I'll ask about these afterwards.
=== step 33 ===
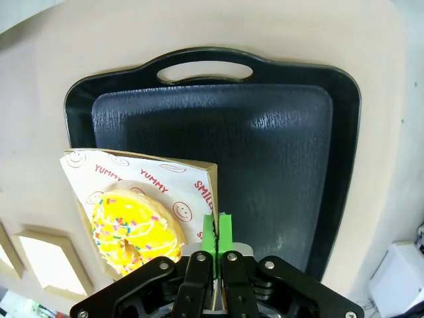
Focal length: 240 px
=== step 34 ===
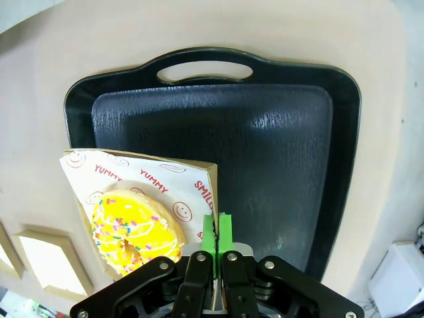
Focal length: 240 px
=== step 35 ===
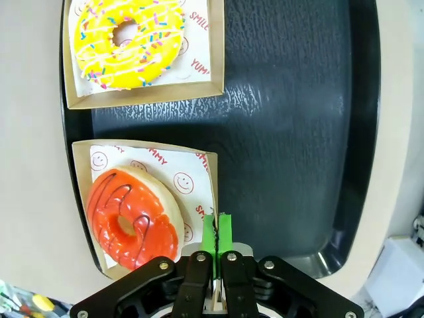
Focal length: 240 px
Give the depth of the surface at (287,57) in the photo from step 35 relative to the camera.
In camera coordinates, the surface at (287,57) in the photo from step 35 has a depth of 0.192 metres.
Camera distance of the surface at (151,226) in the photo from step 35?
In camera coordinates, the surface at (151,226) in the photo from step 35 has a depth of 0.150 metres.
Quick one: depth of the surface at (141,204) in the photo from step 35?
In camera coordinates, the surface at (141,204) in the photo from step 35 has a depth of 0.150 metres.
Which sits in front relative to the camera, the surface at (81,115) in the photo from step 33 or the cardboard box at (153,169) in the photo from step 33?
Comparing the surface at (81,115) in the photo from step 33 and the cardboard box at (153,169) in the photo from step 33, the smaller distance from the camera belongs to the cardboard box at (153,169) in the photo from step 33.
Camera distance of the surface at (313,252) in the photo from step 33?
The depth of the surface at (313,252) in the photo from step 33 is 0.277 metres.
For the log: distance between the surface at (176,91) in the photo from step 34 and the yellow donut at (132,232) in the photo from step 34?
A straight line from the surface at (176,91) in the photo from step 34 to the yellow donut at (132,232) in the photo from step 34 would be 0.133 metres long.
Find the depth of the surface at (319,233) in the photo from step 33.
The z-distance from the camera to the surface at (319,233) in the photo from step 33 is 0.263 metres.
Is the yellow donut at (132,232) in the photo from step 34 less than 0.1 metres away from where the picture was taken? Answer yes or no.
no
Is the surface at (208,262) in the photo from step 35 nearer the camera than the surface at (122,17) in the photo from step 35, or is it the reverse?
Of the surface at (208,262) in the photo from step 35 and the surface at (122,17) in the photo from step 35, the one in front from the camera's view is the surface at (208,262) in the photo from step 35.
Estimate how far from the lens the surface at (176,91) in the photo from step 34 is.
The camera is separated from the surface at (176,91) in the photo from step 34 by 0.218 metres.
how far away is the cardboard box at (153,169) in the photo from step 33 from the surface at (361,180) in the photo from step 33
The vector from the surface at (361,180) in the photo from step 33 to the cardboard box at (153,169) in the photo from step 33 has a length of 0.231 metres.
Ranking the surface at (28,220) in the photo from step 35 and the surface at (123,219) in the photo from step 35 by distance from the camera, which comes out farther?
Given the surface at (28,220) in the photo from step 35 and the surface at (123,219) in the photo from step 35, the farther one from the lens is the surface at (28,220) in the photo from step 35.
